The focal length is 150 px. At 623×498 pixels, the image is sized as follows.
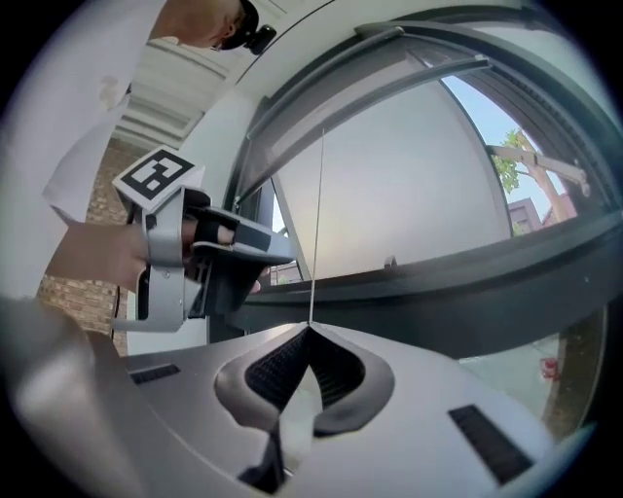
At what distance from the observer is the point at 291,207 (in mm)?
684

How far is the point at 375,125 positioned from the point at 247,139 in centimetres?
61.3

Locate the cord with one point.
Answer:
(318,215)

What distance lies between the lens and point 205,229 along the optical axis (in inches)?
4.50

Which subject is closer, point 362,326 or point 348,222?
point 362,326

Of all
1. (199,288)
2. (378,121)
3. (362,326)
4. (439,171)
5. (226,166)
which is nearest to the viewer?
(199,288)

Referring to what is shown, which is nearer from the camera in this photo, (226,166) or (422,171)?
(422,171)

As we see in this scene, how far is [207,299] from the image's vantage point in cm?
13.2

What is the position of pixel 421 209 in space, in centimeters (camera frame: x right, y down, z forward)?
(34.9, -12.7, 38.9)

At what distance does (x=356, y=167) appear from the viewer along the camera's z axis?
1.588ft

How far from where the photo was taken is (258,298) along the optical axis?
0.277 meters

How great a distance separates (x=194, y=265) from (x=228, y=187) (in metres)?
0.564

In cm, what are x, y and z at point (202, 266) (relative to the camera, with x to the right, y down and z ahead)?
(-11.1, 1.7, 13.3)

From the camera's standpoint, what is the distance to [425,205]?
380mm

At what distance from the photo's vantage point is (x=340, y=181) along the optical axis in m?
0.529

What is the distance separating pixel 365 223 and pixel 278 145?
594mm

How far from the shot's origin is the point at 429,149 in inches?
13.15

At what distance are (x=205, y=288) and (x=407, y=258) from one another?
523mm
